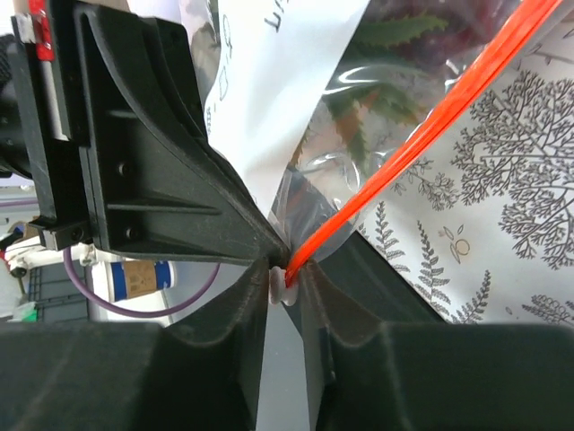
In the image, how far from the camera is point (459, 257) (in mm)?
170

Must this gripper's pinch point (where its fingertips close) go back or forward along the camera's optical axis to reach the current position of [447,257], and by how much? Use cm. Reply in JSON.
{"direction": "forward", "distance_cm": 2.7}

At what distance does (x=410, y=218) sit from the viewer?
19.5cm

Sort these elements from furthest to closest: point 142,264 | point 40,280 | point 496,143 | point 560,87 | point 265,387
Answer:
point 40,280
point 142,264
point 265,387
point 496,143
point 560,87

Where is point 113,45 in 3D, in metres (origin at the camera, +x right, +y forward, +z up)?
(-0.063, 0.127, 0.063)

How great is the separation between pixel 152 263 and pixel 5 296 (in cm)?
226.8

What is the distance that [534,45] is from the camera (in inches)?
5.34

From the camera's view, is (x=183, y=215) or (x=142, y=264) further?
(x=142, y=264)

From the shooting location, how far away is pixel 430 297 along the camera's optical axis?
18.7 cm

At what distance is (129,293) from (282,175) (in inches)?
25.59

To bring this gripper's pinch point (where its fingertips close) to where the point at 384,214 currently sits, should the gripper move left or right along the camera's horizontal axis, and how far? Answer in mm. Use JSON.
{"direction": "right", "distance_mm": 59}

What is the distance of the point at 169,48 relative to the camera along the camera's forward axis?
0.153 m

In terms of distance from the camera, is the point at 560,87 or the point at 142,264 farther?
the point at 142,264

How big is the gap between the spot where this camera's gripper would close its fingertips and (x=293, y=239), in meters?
0.012

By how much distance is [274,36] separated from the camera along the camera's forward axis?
102 millimetres

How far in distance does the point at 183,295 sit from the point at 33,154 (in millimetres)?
580

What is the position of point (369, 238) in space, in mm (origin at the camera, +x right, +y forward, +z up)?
(52, 224, -12)

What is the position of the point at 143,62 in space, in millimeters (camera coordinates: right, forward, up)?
(-57, 139, 62)

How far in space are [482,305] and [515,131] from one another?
7.9 centimetres

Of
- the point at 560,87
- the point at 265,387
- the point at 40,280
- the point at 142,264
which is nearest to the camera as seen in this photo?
the point at 560,87

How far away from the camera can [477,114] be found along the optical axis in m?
0.157

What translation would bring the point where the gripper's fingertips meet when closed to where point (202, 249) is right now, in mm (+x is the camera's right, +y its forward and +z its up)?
(-37, 11, 6)

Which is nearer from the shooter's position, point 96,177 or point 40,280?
point 96,177

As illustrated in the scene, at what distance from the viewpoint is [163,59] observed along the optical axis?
150mm

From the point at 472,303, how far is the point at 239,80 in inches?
5.67

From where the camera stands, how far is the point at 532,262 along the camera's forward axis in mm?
143

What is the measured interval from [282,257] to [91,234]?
87mm
